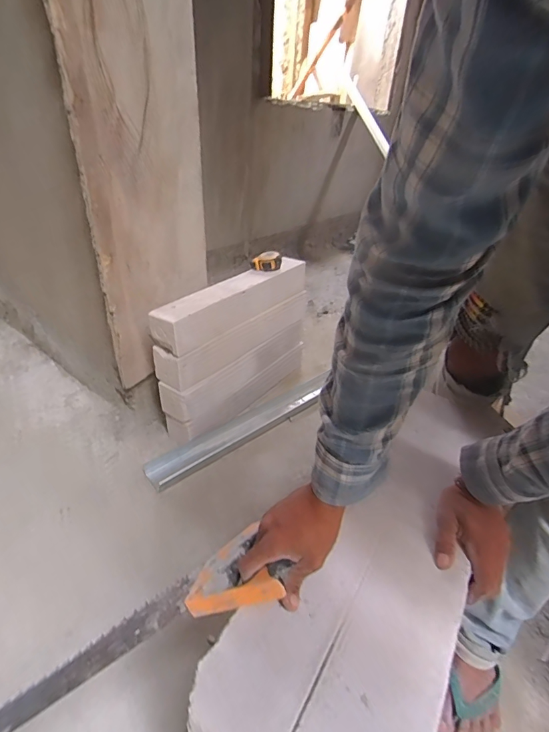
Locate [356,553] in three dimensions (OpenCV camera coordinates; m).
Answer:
(0.098, 0.223, 0.467)

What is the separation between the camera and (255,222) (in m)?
2.399

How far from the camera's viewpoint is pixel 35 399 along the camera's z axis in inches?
51.46

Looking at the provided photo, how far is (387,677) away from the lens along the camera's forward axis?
14.16 inches

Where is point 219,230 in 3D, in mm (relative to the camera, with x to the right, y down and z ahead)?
(-311, -767, 2217)

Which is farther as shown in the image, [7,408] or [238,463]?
[7,408]

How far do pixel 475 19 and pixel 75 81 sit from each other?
33.56 inches

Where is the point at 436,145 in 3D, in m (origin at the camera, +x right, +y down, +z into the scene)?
(0.085, -0.115, 0.205)

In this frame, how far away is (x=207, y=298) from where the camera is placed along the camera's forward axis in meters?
1.050

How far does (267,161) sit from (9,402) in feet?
6.409

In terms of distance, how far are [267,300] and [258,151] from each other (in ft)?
5.017

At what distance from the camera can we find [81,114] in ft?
2.528

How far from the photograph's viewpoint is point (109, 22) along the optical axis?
758 millimetres

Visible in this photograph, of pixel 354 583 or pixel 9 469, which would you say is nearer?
pixel 354 583

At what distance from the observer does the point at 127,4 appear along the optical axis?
0.770m

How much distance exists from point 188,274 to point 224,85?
1.440 meters

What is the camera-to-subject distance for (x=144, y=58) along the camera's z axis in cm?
83.7

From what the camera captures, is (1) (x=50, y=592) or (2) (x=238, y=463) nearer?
(1) (x=50, y=592)

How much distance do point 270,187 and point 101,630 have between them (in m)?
2.392

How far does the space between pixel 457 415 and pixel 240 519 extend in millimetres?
564

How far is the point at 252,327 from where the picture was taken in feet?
3.968

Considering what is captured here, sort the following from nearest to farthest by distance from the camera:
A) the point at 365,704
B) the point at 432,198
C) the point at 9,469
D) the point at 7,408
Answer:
the point at 432,198 → the point at 365,704 → the point at 9,469 → the point at 7,408

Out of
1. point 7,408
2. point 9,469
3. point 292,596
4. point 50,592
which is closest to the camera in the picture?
point 292,596
